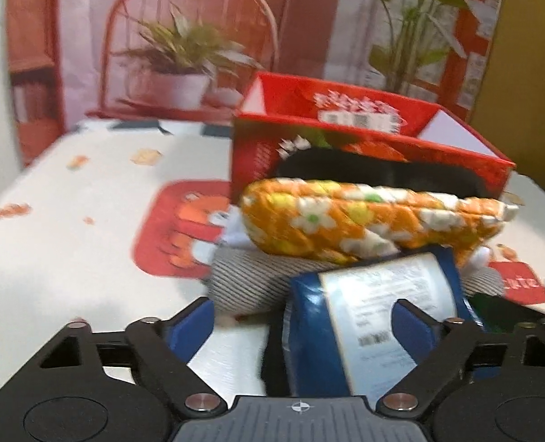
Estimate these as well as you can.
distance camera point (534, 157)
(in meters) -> Around 0.662 m.
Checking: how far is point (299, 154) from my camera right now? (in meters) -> Around 0.301 m.
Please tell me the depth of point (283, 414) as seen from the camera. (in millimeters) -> Around 57 mm.
